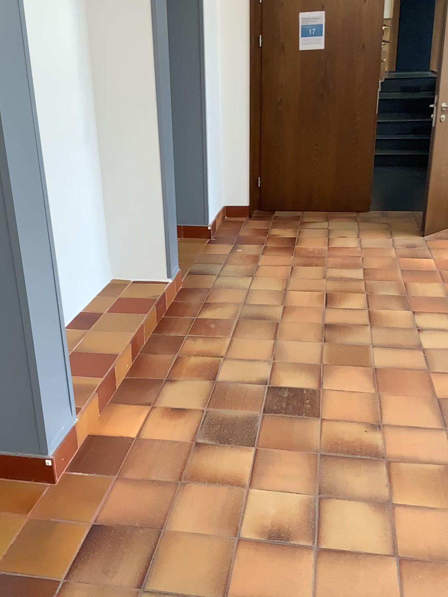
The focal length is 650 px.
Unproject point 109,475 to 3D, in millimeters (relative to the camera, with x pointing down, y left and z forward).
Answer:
(661, 428, 2414)

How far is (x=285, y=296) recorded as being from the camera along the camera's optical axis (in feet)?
13.4

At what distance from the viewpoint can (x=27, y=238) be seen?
216 cm

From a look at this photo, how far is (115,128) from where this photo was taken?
12.3ft

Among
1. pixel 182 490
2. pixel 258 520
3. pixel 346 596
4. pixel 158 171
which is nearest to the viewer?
pixel 346 596

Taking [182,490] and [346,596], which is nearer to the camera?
[346,596]

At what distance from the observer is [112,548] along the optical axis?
2063 millimetres

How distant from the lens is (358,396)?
2934 mm

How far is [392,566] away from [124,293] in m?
2.41

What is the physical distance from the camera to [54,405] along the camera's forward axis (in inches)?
95.0

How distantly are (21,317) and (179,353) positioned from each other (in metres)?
1.30

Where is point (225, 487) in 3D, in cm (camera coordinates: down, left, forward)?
(68, 0, 235)

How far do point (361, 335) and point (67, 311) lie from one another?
1.62 meters

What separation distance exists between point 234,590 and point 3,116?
1579 millimetres

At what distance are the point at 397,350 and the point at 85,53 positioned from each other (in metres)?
2.33

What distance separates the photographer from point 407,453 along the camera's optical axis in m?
2.52

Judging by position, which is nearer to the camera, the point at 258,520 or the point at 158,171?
the point at 258,520

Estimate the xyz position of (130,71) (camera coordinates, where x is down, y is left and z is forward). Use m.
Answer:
(-1.29, 0.53, 3.65)

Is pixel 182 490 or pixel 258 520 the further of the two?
pixel 182 490

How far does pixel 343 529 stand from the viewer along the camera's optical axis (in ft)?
7.01

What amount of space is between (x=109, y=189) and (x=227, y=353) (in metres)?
1.28

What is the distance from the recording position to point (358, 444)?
2.58m

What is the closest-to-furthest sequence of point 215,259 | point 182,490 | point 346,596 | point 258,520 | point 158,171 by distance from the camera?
point 346,596, point 258,520, point 182,490, point 158,171, point 215,259
